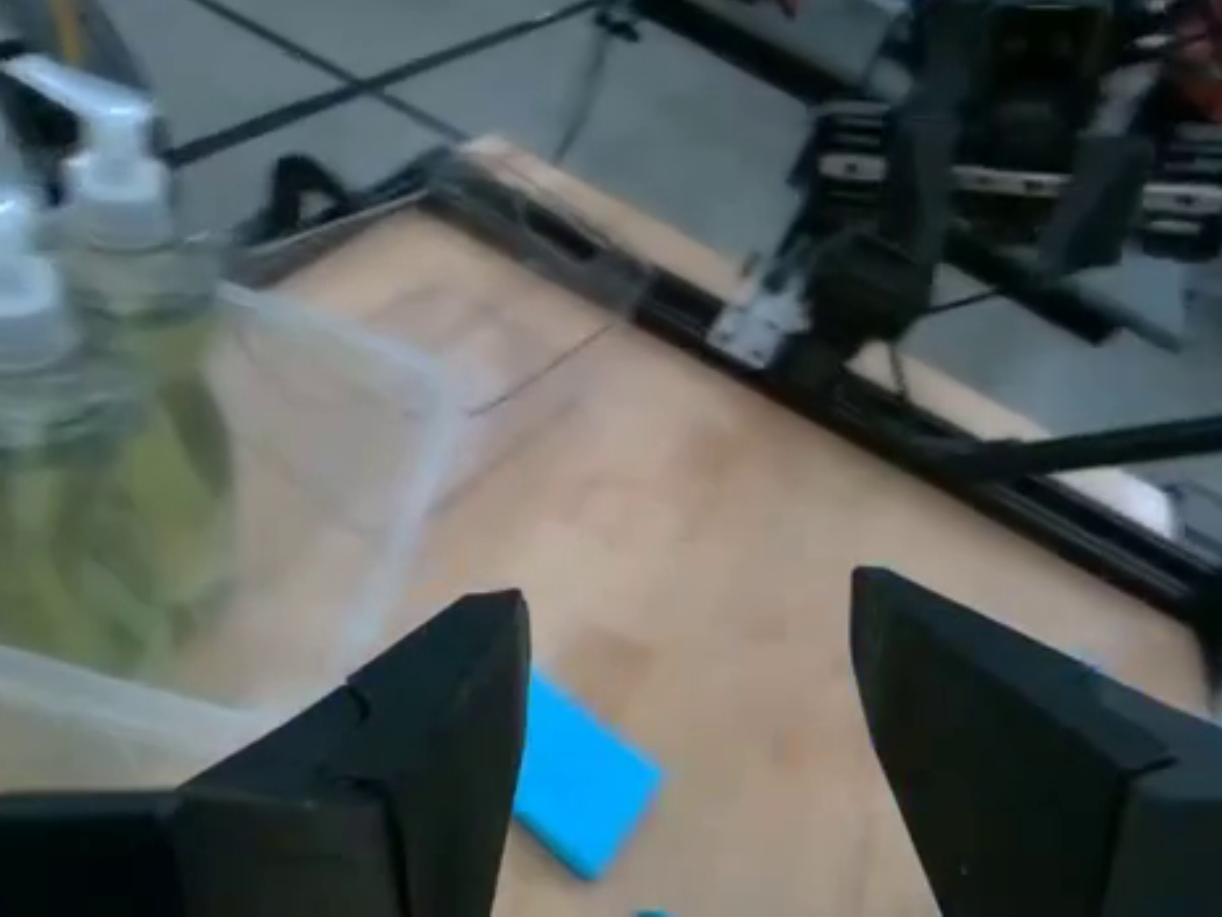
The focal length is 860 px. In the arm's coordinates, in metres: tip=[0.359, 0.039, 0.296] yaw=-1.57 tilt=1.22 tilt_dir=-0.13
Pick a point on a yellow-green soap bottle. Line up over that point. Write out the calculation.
Yellow-green soap bottle: pixel (140, 270)
Spot straight below the gripper: below the image
Offset right in the image ~ -0.131 m
Offset up in the image ~ 0.168 m
Image right, in the arm's axes = (cos(yaw), sin(yaw)) = (cos(-1.57), sin(-1.57)) = (0.001, -1.000)
Image up, in the arm's axes = (-sin(yaw), cos(yaw)) = (1.000, 0.001)
Move = offset right * image right + offset up * image up = -0.131 * (0.001, -1.000) + 0.168 * (1.000, 0.001) = (0.168, 0.131) m
Goal = tip + move = (0.359, 0.039) + (0.168, 0.131) = (0.527, 0.170) m
Length of the move = sqrt(0.168**2 + 0.131**2) = 0.213 m
Lined up to begin with (within 0.02 m)? 0.213 >= 0.02, so no
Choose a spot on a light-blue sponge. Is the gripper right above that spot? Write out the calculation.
Light-blue sponge: pixel (585, 776)
Spot straight below the gripper: below the image
Offset right in the image ~ 0.081 m
Offset up in the image ~ 0.131 m
Image right, in the arm's axes = (cos(yaw), sin(yaw)) = (cos(-1.57), sin(-1.57)) = (0.001, -1.000)
Image up, in the arm's axes = (-sin(yaw), cos(yaw)) = (1.000, 0.001)
Move = offset right * image right + offset up * image up = 0.081 * (0.001, -1.000) + 0.131 * (1.000, 0.001) = (0.131, -0.081) m
Goal = tip + move = (0.359, 0.039) + (0.131, -0.081) = (0.490, -0.042) m
Length of the move = sqrt(0.131**2 + (-0.081)**2) = 0.154 m
Lined up (within 0.02 m)? 0.154 >= 0.02, so no
